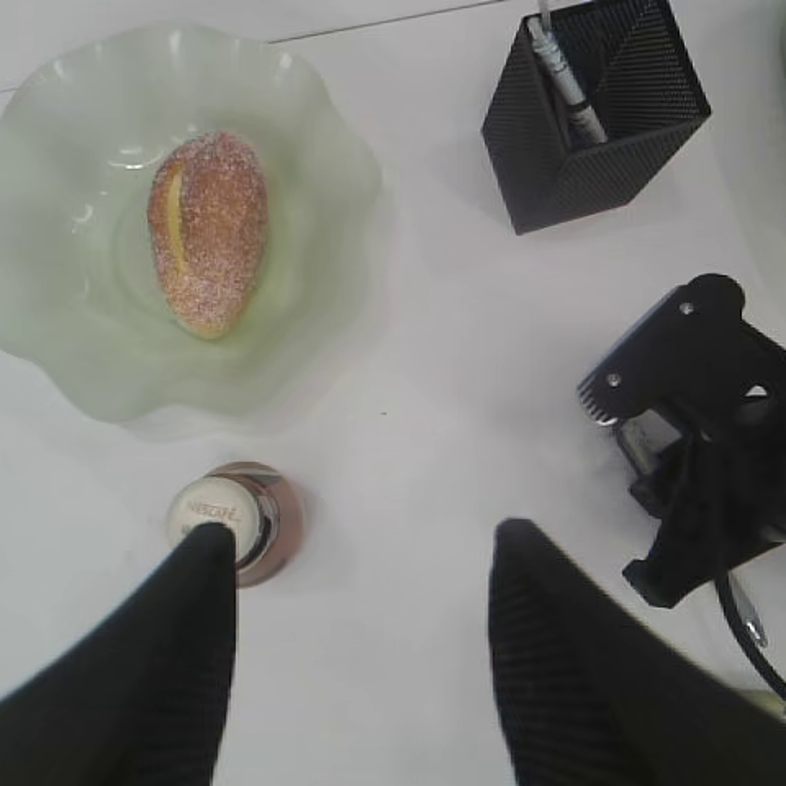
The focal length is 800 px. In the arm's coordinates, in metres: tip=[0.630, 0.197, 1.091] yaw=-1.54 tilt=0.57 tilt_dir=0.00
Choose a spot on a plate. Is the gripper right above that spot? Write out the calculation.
Plate: pixel (22, 197)
Where the gripper would land: (343, 542)
Error right in the image ~ -0.177 m
Error up in the image ~ 0.184 m
Image right, in the arm's axes = (cos(yaw), sin(yaw)) = (cos(-1.54), sin(-1.54)) = (0.031, -1.000)
Image up, in the arm's axes = (-sin(yaw), cos(yaw)) = (1.000, 0.031)
Move = error right * image right + error up * image up = -0.177 * (0.031, -1.000) + 0.184 * (1.000, 0.031) = (0.179, 0.183) m
New position = tip + move = (0.630, 0.197) + (0.179, 0.183) = (0.809, 0.380) m
Length of the move = sqrt(0.179**2 + 0.183**2) = 0.256 m
Lined up (within 0.02 m)? 0.256 >= 0.02, so no
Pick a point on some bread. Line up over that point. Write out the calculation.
Bread: pixel (212, 230)
Where the gripper would land: (343, 542)
Error right in the image ~ -0.069 m
Error up in the image ~ 0.155 m
Image right, in the arm's axes = (cos(yaw), sin(yaw)) = (cos(-1.54), sin(-1.54)) = (0.031, -1.000)
Image up, in the arm's axes = (-sin(yaw), cos(yaw)) = (1.000, 0.031)
Move = error right * image right + error up * image up = -0.069 * (0.031, -1.000) + 0.155 * (1.000, 0.031) = (0.153, 0.074) m
New position = tip + move = (0.630, 0.197) + (0.153, 0.074) = (0.783, 0.271) m
Length of the move = sqrt(0.153**2 + 0.074**2) = 0.170 m
Lined up already (within 0.02 m)? 0.170 >= 0.02, so no
